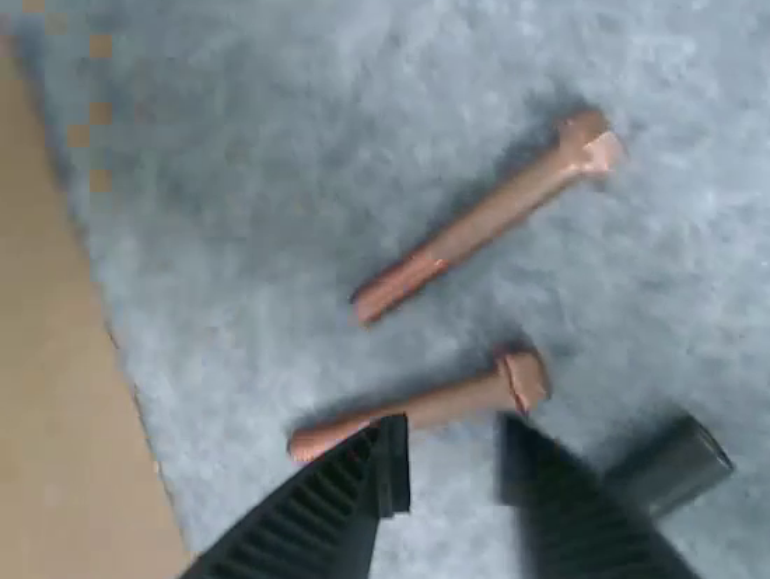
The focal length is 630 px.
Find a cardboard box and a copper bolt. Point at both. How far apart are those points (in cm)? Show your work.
Cardboard box: pixel (91, 547), depth ≈ 15.8 cm
Copper bolt: pixel (590, 150), depth ≈ 13.7 cm
Difference across the image ≈ 15.1 cm
Depth difference = 15.8 − 13.7 = 2.1 cm
Distance = √(difference across the image² + depth difference²) = √(15.1² + 2.1²) = 15.2 cm
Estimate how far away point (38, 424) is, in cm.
14.4
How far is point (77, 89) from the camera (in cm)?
15.6
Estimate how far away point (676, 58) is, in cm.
14.3
